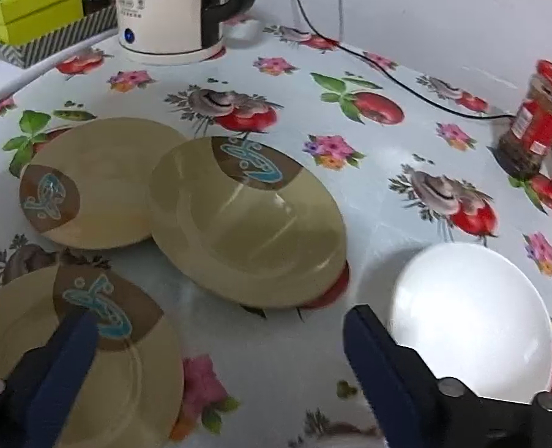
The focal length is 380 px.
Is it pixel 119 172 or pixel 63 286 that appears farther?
pixel 119 172

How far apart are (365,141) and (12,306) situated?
345mm

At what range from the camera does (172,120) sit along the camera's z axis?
1.148 feet

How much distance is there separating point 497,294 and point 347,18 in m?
0.57

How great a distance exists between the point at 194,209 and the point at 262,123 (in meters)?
0.14

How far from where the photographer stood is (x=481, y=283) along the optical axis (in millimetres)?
200

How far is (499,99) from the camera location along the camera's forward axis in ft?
1.83

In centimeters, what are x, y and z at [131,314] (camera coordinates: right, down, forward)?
(-8.6, 5.6, 21.2)

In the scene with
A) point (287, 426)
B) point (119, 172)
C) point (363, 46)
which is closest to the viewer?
point (287, 426)

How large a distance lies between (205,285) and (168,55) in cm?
32.5

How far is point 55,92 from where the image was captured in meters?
0.36

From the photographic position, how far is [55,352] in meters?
0.08

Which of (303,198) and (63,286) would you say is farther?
(303,198)

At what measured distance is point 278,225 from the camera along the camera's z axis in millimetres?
282

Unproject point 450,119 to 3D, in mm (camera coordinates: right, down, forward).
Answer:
(230, -130, 439)

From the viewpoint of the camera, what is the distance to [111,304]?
0.21 meters

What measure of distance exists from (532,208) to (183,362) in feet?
1.27

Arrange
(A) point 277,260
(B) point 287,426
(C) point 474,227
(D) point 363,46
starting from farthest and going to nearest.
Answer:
(D) point 363,46
(C) point 474,227
(A) point 277,260
(B) point 287,426

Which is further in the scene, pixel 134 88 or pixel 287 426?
pixel 134 88

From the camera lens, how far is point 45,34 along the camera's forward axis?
0.40 metres

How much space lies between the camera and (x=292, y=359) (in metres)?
0.22

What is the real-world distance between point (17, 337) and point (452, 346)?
27.2 centimetres

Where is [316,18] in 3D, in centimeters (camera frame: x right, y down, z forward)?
(8.6, -37.5, 61.7)
